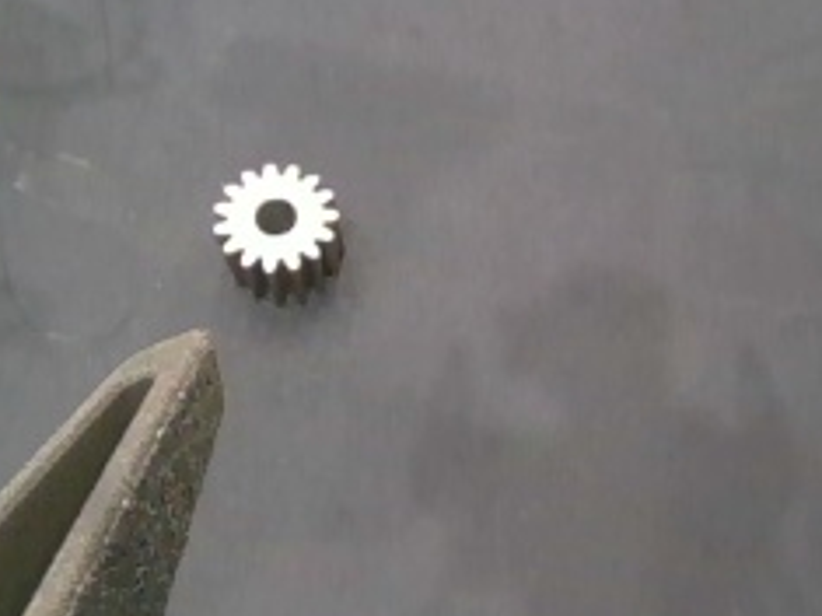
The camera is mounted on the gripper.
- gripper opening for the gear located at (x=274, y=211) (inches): 1.6
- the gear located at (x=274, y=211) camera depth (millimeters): 398
